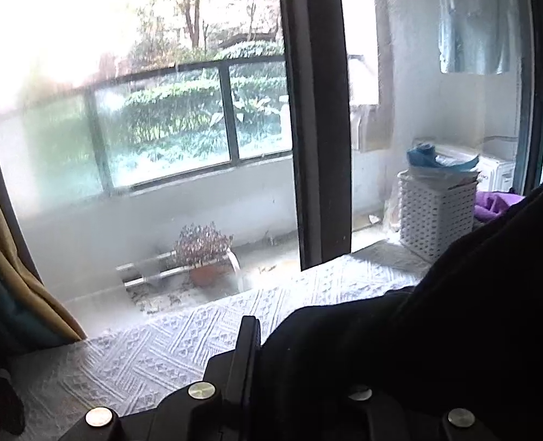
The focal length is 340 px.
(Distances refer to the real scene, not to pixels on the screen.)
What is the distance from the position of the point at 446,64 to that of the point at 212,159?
0.498 metres

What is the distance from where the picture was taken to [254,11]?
40.6cm

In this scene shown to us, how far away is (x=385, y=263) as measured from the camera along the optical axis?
1.535ft

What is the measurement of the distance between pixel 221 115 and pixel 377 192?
0.304 m

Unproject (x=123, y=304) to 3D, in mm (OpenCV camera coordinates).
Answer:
(-222, 122, 453)

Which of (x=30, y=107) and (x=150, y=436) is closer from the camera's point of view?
(x=150, y=436)

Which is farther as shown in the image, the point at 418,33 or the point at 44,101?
the point at 418,33

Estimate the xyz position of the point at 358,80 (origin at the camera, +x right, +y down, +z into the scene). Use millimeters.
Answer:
(135, -222, 481)

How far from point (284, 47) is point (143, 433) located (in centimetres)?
49.0

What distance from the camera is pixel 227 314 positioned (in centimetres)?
40.2

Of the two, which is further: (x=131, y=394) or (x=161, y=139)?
(x=161, y=139)

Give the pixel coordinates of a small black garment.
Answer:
[474,344]

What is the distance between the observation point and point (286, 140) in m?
0.504

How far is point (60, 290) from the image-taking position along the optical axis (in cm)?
37.8

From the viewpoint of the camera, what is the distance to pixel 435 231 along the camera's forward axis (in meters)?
0.428

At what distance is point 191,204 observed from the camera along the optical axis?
47.3 cm

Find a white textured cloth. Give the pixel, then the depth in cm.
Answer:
(153, 355), 34.1 cm

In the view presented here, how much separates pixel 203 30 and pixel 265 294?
1.196ft

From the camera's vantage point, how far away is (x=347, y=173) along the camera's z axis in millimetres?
508
